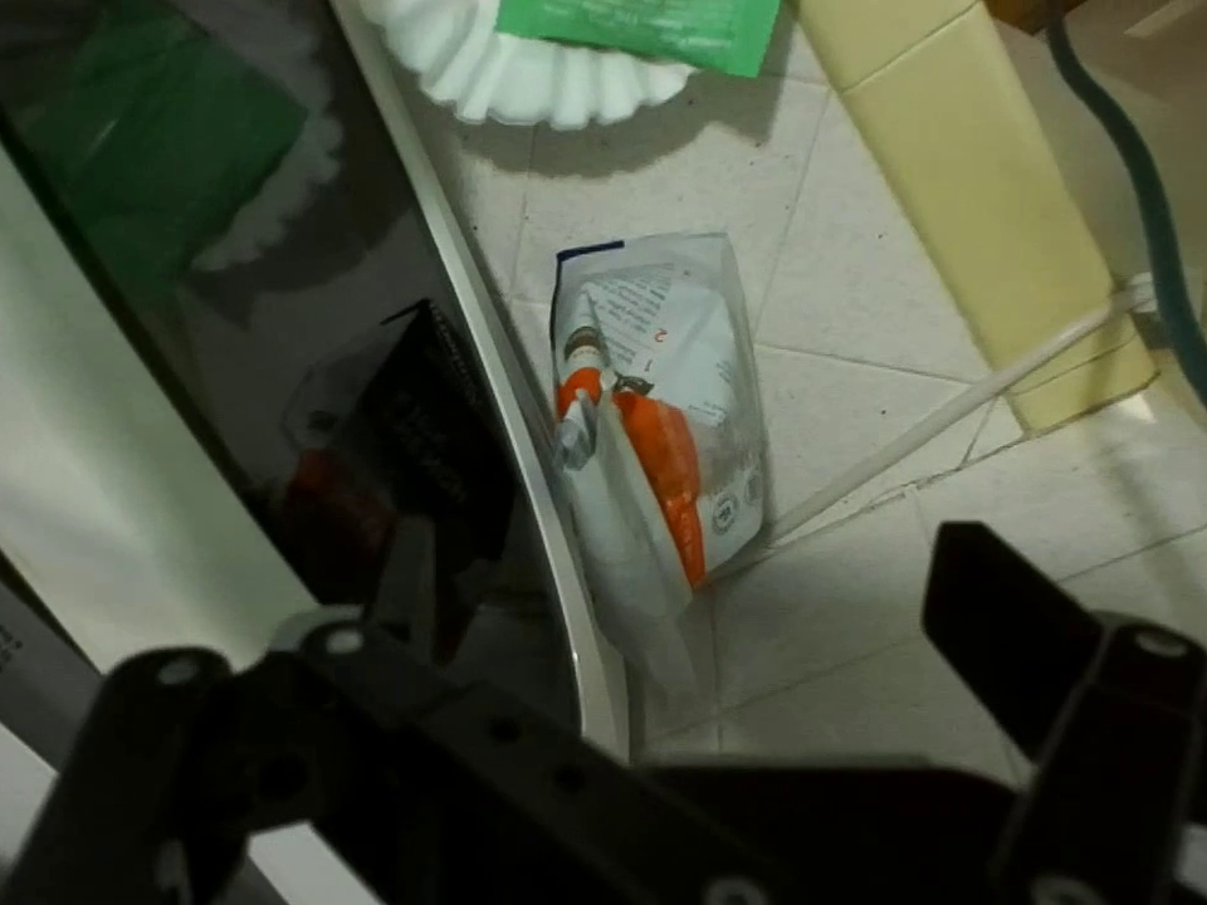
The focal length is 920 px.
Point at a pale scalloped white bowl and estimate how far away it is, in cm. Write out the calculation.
Position in the image: (511, 79)
Endpoints: (393, 54), (686, 78)
Span in the image = sqrt((686 - 393)**2 + (78 - 54)**2) = 294 px
Actual span ~ 10.3 cm
Depth = focal length * actual span / span in the image = 920 * 10.3 / 294 = 32.2 cm
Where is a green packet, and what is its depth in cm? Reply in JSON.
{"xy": [683, 39], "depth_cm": 31.3}
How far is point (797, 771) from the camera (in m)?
0.095
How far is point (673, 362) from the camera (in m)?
0.321
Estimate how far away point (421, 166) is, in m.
0.344
